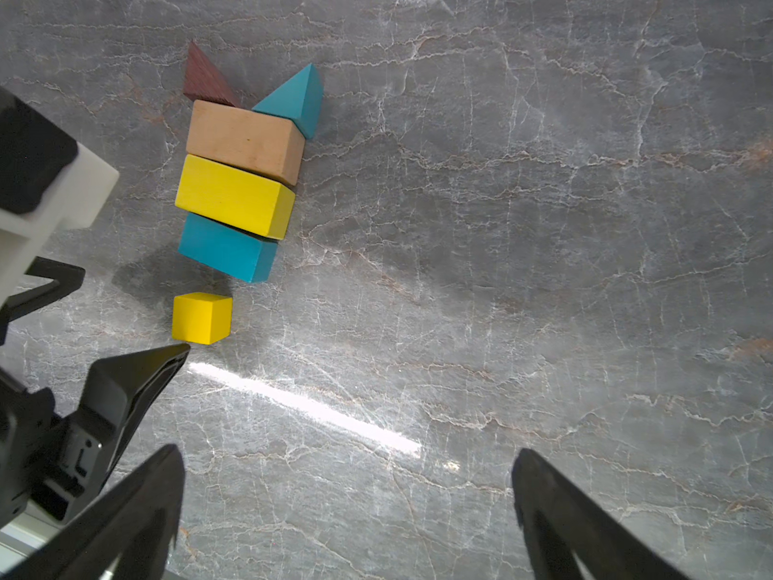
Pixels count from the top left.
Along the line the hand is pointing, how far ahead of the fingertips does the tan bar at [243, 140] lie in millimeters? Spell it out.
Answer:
One hundred thirty-eight millimetres.
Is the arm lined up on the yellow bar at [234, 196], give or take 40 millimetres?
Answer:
No.
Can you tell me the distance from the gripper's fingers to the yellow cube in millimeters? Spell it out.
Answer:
One hundred forty millimetres.
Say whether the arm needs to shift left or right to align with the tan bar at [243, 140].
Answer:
Left.
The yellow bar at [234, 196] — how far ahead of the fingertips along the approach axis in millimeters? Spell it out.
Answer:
One hundred twenty-five millimetres.
